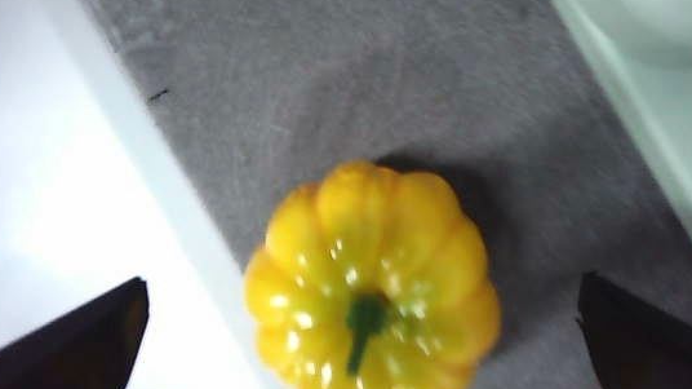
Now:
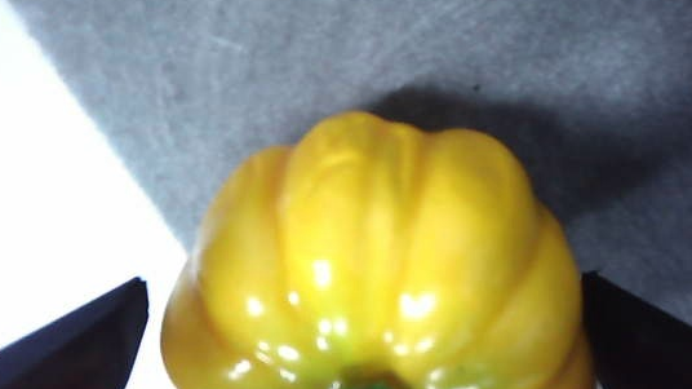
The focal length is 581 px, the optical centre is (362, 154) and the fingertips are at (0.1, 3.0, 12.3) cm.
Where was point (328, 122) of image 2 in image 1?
[344, 164]
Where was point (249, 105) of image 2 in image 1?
[291, 167]
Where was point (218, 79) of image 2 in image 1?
[273, 151]
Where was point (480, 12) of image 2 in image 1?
[431, 110]
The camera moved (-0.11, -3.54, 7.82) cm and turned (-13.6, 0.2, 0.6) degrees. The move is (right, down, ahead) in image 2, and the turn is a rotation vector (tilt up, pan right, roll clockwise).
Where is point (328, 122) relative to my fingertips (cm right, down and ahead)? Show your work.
In image 1: (344, 164)
Lens distortion: small
Without the rotation = (344, 164) rotated by (13.6, -0.2, -0.6) degrees = (341, 24)
Parallax in y = 24 - 122 = -98 px
Pixels from centre = 24 - 154 = -130 px
Depth = (focal length * move down - pixels from centre * move ahead) / parallax = (581 * (-3.54) - (-130) * 7.82) / (-98) = (-2056.74 - (-1016.6)) / (-98) = -1040.14 / (-98) = 10.6 cm
Right of the camera = (x - centre x) * depth / focal length = (328 - 362) * 10.6 / 581 = -0.6 cm
Down from the camera = (y - centre y) * depth / focal length = (122 - 154) * 10.6 / 581 = -0.6 cm
From the fingertips = (right, down, depth) - fingertips = (-0.6, -0.6, 10.6) - (0.1, 3.0, 12.3) = (-0.7, -3.6, -1.7) cm
Would closing now pinch that exact spot? no
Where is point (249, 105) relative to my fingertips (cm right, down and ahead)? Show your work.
In image 1: (291, 167)
Lens distortion: small
Without the rotation = (291, 167) rotated by (13.6, -0.2, -0.6) degrees = (287, 28)
Parallax in y = 28 - 105 = -77 px
Pixels from centre = 28 - 154 = -126 px
Depth = (focal length * move down - pixels from centre * move ahead) / parallax = (581 * (-3.54) - (-126) * 7.82) / (-77) = (-2056.74 - (-985.32)) / (-77) = -1071.42 / (-77) = 13.9 cm
Right of the camera = (x - centre x) * depth / focal length = (249 - 362) * 13.9 / 581 = -2.7 cm
Down from the camera = (y - centre y) * depth / focal length = (105 - 154) * 13.9 / 581 = -1.2 cm
From the fingertips = (right, down, depth) - fingertips = (-2.7, -1.2, 13.9) - (0.1, 3.0, 12.3) = (-2.8, -4.2, 1.6) cm
Would closing now pinch that exact spot? no
